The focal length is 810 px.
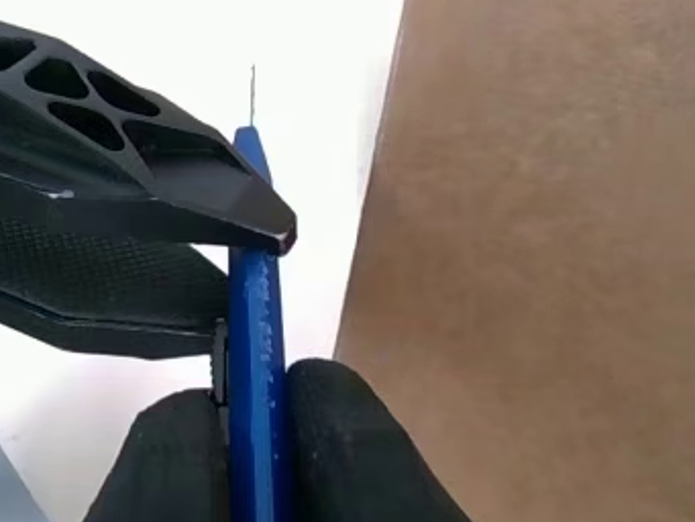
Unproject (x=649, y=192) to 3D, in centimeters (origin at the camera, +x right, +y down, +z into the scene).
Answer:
(3.9, -0.9, 11.4)

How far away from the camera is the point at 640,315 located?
0.108m

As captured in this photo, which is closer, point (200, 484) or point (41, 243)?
point (200, 484)

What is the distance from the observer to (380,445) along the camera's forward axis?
7.3 centimetres

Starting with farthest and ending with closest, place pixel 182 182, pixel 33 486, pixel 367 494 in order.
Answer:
pixel 33 486 → pixel 182 182 → pixel 367 494

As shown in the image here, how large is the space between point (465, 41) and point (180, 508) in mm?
92

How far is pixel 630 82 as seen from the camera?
4.70 inches

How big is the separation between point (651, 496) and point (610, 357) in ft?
0.059

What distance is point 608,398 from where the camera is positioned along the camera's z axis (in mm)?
106

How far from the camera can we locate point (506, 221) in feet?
0.401

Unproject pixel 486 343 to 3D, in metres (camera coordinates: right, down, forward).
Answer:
(0.019, 0.012, 0.119)

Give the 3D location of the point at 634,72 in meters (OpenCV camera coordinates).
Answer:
(0.038, -0.025, 0.120)

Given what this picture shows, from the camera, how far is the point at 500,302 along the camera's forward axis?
0.119 m

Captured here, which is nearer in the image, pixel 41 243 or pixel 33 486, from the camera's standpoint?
pixel 41 243

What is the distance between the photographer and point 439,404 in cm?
12.0

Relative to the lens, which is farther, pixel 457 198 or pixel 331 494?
pixel 457 198

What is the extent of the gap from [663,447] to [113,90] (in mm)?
84

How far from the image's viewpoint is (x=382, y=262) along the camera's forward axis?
131mm

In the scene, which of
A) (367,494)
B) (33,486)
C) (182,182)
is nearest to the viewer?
(367,494)

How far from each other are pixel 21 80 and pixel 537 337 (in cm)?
7.6

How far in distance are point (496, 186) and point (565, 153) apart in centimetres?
1.0

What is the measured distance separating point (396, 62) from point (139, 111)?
4.6 centimetres

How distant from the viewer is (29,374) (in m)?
0.311
